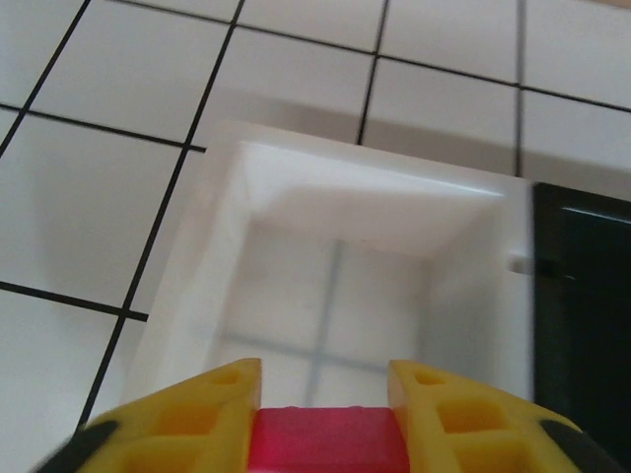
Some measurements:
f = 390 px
How far does the camera sit from point <475, 273>? Report lengths in mm. No need to be exact.
=> Along the camera's viewing axis, point <475, 273> is 153 millimeters out.
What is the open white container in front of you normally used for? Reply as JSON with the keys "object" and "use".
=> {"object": "open white container", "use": "holding and storing small items"}
Which one is more distant from the lens: the spot at <325, 439> or point <138, 158>?
=> As for the spot at <325, 439> and point <138, 158>, the farther away is point <138, 158>.
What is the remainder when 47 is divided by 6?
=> The remainder is 5.
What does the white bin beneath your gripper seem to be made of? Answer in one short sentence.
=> It seems to be made of plastic.
I'm wondering how far point <81, 360> is from the spot at <325, 439>. Report lengths in mm. No need to be exact.
=> Point <81, 360> lies at a distance from the spot at <325, 439> of about 156 millimeters.
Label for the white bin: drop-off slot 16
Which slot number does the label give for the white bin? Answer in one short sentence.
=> The label gives slot 16.
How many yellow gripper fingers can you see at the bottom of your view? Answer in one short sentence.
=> There are two yellow gripper fingers.
Farther one, point <81, 360> or point <629, 117>?
=> Comparing point <629, 117> and point <81, 360>, the more distant object is point <629, 117>.
